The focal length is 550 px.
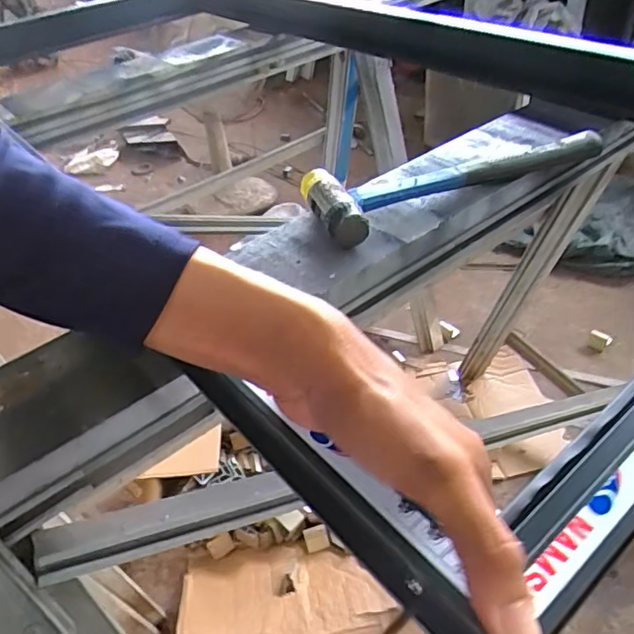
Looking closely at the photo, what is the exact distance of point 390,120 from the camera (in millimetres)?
1229

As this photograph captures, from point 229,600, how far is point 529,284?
817 millimetres

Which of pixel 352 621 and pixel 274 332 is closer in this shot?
pixel 274 332

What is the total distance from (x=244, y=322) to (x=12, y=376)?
0.769ft

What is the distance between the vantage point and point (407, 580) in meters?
0.25

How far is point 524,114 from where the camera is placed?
0.61 meters

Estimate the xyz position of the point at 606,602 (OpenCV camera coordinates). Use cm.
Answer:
(51.2, 50.5, 97.9)

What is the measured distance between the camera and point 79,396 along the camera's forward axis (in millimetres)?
361

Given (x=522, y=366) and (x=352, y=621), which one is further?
(x=522, y=366)

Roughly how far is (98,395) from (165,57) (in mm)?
745

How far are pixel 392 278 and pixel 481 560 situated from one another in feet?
1.05

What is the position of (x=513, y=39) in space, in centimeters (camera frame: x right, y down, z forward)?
(23.7, -33.5, 66.8)

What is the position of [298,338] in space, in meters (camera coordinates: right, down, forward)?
(-0.008, 0.009, 0.228)

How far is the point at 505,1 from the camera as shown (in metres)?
1.91

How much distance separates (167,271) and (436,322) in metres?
1.31

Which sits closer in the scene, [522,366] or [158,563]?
[158,563]

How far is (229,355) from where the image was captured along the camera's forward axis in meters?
0.24

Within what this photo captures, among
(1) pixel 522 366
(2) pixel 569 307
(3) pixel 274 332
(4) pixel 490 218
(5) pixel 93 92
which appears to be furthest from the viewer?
(2) pixel 569 307

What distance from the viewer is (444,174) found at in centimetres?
50.0

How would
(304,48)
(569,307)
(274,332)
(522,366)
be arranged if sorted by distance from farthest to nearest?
(569,307) > (522,366) > (304,48) > (274,332)

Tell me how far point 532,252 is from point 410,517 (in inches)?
34.51

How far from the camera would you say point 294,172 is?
7.773 ft

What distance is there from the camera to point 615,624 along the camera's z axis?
3.103ft
